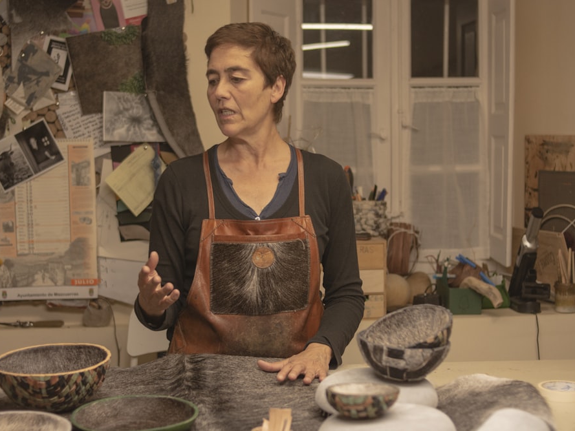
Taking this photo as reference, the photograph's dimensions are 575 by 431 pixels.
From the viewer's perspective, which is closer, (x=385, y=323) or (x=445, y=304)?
(x=385, y=323)

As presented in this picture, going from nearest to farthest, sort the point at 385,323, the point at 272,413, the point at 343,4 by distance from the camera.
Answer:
1. the point at 272,413
2. the point at 385,323
3. the point at 343,4

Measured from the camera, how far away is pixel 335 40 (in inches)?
152

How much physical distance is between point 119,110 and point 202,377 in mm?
2063

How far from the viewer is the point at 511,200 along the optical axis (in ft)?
11.9

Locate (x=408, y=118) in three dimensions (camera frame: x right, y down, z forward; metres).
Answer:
(0.64, -0.51, 3.89)

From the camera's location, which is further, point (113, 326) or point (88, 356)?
point (113, 326)

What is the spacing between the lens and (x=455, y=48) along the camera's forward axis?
12.9ft

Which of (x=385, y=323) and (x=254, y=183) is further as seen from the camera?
(x=254, y=183)

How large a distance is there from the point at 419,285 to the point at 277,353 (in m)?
1.89

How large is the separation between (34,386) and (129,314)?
222 centimetres

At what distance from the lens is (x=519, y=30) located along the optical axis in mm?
3909

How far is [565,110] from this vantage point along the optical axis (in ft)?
11.9

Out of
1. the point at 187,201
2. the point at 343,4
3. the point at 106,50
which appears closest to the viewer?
the point at 187,201

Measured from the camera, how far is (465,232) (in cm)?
395

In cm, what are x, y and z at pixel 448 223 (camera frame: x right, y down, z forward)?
(86, 4, 394)

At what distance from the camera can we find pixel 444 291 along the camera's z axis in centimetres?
346

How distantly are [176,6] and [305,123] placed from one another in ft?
3.10

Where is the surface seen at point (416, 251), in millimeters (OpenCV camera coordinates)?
(677, 187, 3876)

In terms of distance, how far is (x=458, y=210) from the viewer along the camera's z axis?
12.9ft

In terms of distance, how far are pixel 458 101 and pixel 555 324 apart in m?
1.27

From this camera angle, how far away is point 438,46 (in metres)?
3.93

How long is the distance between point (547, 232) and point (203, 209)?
2.28m
